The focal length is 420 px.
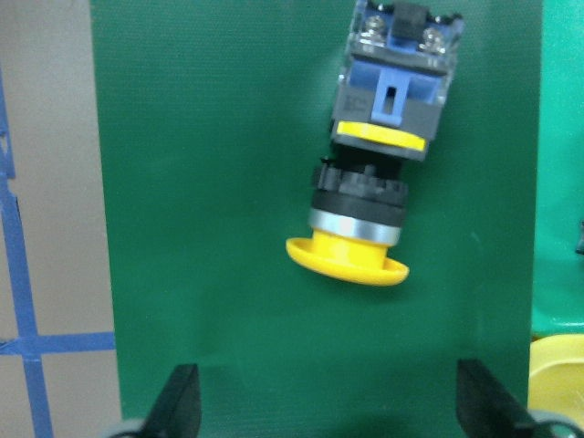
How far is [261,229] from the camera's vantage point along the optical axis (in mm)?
148

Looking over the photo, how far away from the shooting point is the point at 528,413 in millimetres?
111

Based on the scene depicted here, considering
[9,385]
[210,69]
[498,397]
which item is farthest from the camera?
[9,385]

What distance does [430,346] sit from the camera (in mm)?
152

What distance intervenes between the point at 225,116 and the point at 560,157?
0.175m

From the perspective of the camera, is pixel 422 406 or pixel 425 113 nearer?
pixel 425 113

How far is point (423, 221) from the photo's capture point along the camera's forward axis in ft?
0.483

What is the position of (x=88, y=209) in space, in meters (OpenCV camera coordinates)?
(-0.105, -0.005, 0.216)

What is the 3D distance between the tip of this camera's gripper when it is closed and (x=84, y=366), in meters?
0.142

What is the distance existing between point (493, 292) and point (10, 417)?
0.253 m

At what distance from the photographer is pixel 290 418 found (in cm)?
15.5

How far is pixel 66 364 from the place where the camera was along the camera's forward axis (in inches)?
8.89

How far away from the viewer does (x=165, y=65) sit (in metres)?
0.141

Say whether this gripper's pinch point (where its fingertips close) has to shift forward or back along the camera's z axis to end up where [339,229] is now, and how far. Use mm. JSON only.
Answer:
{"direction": "back", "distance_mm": 33}

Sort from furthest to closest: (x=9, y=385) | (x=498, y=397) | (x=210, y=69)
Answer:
(x=9, y=385)
(x=210, y=69)
(x=498, y=397)

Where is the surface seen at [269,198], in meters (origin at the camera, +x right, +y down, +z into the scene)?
(-0.008, -0.007, 0.146)

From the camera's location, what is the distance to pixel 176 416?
0.388 feet

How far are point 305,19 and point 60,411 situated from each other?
0.761ft

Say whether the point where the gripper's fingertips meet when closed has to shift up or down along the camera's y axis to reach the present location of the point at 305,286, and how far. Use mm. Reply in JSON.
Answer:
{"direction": "up", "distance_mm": 34}

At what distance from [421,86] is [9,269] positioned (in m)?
0.218

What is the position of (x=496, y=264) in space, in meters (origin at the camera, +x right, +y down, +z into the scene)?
(0.071, 0.016, 0.149)

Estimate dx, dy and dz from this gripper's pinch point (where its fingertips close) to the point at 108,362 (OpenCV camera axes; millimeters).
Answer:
(-111, 19, 66)

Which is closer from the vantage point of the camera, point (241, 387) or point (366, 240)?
point (366, 240)

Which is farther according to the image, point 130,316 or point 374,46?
point 130,316

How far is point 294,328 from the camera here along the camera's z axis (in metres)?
0.152

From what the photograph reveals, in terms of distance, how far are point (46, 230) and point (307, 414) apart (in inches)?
6.30
